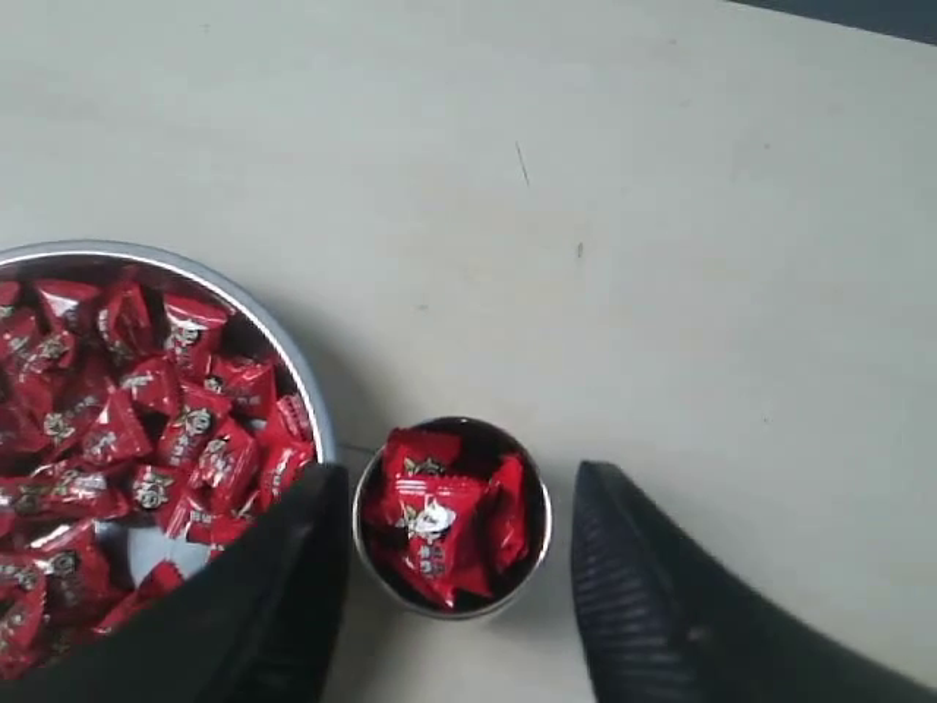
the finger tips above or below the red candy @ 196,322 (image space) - below
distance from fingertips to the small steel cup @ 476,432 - 13.2 centimetres
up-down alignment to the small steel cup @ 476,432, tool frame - down: 5.2 centimetres
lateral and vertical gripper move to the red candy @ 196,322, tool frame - left: 11.6 centimetres and down: 4.0 centimetres
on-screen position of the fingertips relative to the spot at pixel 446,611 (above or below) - above
